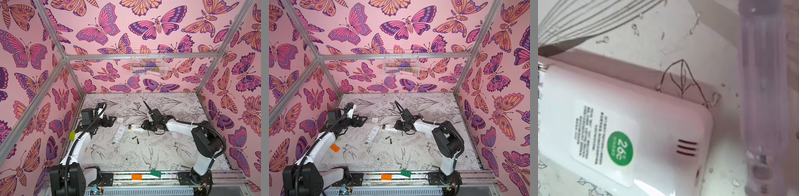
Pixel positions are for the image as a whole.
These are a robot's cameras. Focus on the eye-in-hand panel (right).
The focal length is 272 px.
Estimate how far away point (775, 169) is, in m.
0.11
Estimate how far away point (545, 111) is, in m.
0.16
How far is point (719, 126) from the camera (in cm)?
12.3
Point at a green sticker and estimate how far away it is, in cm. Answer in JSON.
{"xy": [620, 137], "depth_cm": 13.0}
